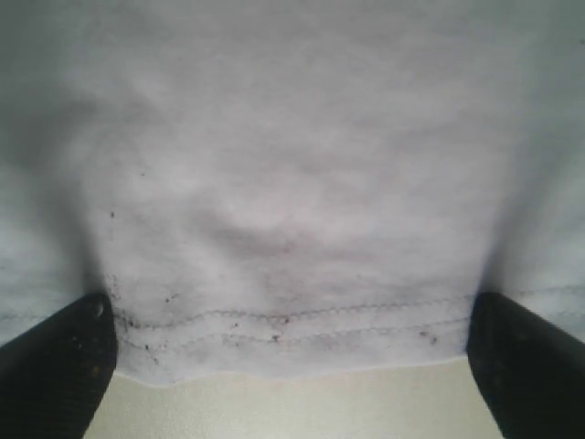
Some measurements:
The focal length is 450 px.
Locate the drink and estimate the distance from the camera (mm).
I can't see the drink here.
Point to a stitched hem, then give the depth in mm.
x=292, y=334, 123 millimeters
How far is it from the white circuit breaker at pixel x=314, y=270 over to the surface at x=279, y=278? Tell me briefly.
I don't see the white circuit breaker anywhere in the frame.
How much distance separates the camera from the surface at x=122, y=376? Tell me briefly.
I'd say 128 millimeters.
